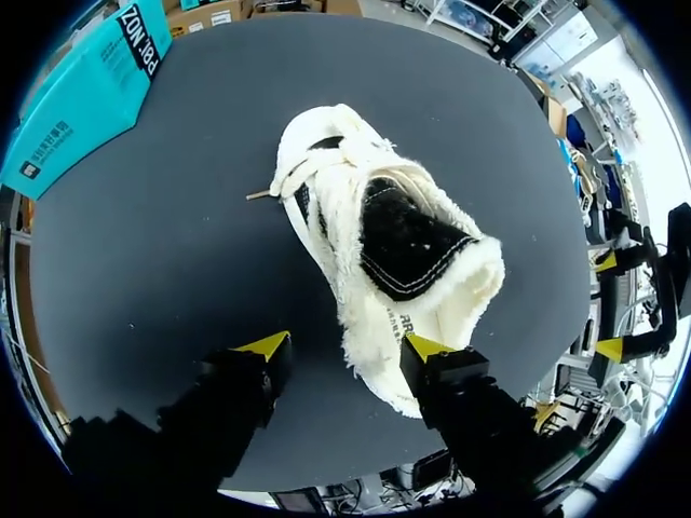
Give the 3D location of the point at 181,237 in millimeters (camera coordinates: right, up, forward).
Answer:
(-145, 13, 162)

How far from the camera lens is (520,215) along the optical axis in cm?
24.8

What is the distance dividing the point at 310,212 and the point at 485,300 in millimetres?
115

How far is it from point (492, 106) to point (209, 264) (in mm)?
467

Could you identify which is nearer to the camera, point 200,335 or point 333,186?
point 333,186

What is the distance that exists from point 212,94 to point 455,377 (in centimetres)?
31.8

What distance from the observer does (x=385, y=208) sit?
4.17 inches

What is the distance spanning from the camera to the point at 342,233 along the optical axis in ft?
0.34

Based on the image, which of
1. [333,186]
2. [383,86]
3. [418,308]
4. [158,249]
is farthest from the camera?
[383,86]

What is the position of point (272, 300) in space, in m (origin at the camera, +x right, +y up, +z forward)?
(-0.060, -0.038, 0.174)

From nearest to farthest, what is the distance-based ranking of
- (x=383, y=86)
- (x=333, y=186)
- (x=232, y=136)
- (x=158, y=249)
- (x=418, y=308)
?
(x=418, y=308)
(x=333, y=186)
(x=158, y=249)
(x=232, y=136)
(x=383, y=86)

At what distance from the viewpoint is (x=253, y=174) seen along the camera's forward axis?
0.594 feet

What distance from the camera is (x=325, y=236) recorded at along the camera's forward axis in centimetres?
13.2

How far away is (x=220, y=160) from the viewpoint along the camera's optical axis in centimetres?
17.6

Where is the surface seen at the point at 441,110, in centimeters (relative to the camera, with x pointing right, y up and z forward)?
(12.2, 18.7, 23.9)

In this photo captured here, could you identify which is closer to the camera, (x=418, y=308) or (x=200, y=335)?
(x=418, y=308)

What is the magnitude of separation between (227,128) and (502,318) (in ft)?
1.21

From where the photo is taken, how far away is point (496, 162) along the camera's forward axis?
0.25m

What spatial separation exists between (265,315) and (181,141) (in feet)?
0.64

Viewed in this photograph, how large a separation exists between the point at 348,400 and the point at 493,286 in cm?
15.7

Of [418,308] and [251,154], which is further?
[251,154]

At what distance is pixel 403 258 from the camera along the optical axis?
8.4 centimetres

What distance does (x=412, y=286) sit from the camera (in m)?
0.08
